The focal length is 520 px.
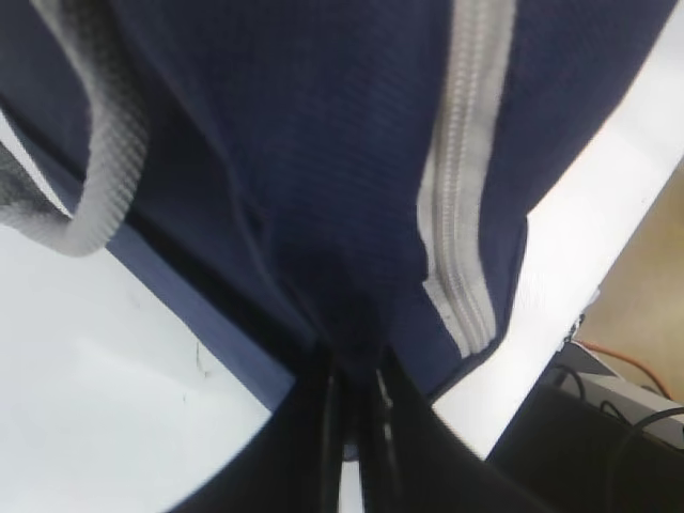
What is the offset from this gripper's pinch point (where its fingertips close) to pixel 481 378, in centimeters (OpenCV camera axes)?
(7.8, 4.9, 18.3)

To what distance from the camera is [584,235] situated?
328 mm

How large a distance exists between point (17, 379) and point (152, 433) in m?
0.08

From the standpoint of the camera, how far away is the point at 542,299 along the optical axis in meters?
0.32

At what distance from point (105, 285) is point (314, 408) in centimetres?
24.4

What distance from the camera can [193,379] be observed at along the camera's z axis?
0.945 ft

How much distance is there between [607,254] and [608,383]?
63.8cm

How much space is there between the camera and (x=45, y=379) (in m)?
0.28

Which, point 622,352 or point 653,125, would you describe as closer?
point 653,125

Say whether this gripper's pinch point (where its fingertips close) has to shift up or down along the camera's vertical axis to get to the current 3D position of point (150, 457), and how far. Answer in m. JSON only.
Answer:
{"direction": "down", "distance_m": 0.083}

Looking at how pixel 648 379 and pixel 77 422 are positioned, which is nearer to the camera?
pixel 77 422

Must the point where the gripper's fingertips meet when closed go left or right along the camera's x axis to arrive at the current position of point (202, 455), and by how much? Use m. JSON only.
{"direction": "left", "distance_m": 0.076}

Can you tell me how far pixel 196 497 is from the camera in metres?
0.06

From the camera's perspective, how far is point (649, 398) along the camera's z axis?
80.6 centimetres

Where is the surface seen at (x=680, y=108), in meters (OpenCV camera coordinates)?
(0.226, -0.087, 0.354)

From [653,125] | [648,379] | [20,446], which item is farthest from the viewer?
[648,379]

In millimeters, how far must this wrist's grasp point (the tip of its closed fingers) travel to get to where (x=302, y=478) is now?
52

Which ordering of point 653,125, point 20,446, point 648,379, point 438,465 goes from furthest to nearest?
point 648,379 > point 653,125 > point 20,446 > point 438,465

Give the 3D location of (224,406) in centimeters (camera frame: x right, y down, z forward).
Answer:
(-6.3, 9.1, 28.6)

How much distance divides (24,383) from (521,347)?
274 millimetres

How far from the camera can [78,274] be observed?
0.963ft

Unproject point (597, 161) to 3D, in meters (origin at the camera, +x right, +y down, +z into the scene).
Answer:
(0.164, -0.050, 0.340)

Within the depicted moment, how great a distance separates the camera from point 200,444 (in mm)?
281

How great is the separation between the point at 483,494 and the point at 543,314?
272mm

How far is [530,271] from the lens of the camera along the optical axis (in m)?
0.32

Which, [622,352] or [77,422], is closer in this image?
[77,422]

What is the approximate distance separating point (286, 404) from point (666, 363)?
1215mm
